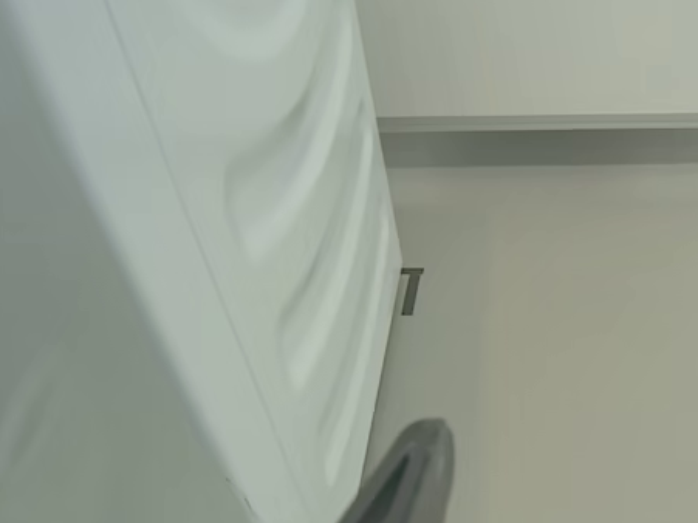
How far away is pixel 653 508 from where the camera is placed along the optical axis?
1.851 ft

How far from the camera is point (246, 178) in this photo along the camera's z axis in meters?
0.46

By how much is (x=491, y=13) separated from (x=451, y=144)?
0.943ft

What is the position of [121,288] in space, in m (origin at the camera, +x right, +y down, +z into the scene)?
(-0.086, 0.013, 0.334)

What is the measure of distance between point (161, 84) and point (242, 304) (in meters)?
0.11

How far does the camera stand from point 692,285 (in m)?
0.81

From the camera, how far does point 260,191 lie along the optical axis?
474 mm

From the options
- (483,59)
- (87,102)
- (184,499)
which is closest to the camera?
(87,102)

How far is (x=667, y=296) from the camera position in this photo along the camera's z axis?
802 mm

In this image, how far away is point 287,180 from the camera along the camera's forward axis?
1.741 ft

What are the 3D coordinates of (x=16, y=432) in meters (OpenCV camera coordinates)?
(-0.150, 0.081, 0.391)

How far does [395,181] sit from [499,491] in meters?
0.60

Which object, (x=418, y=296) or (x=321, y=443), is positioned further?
(x=418, y=296)

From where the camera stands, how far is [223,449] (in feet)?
1.27

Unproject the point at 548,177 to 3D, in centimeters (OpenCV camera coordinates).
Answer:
(27.4, -12.4, 108.6)

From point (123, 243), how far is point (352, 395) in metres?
0.34

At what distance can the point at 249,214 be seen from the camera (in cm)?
45.4

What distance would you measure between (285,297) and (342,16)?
31.9cm

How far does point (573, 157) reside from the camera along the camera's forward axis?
112.6 cm

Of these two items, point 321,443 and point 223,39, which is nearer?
point 223,39

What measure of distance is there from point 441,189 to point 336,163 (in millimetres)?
468

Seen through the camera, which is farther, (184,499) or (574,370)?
(574,370)

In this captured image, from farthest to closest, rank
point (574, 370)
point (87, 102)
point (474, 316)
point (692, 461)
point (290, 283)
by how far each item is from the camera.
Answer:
point (474, 316) > point (574, 370) > point (692, 461) > point (290, 283) > point (87, 102)
